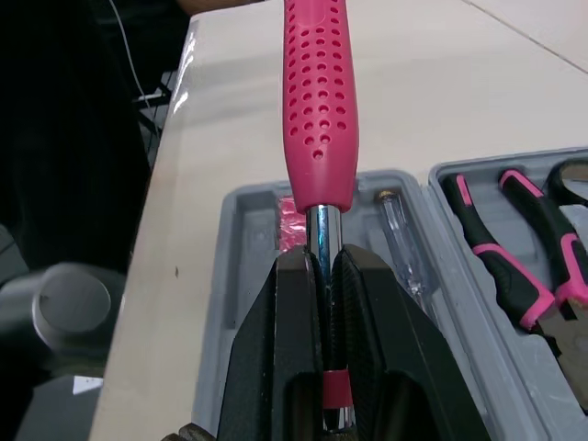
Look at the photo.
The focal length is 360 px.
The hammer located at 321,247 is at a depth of 9.6 centimetres.
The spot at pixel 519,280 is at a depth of 16.6 centimetres.
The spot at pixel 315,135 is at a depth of 10.2 centimetres.
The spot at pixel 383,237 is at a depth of 20.7 centimetres.
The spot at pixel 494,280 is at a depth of 17.3 centimetres.
